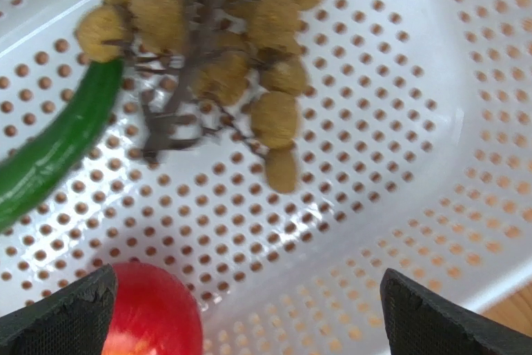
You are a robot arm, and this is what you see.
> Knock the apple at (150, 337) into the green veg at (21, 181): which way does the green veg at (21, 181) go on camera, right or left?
left
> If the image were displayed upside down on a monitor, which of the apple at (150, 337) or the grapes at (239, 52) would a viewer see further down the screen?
the grapes
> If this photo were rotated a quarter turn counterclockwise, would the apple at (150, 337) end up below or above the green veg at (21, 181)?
above
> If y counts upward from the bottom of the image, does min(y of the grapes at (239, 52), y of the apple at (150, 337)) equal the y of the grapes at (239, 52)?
no
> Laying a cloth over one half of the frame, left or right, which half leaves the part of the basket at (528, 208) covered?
right
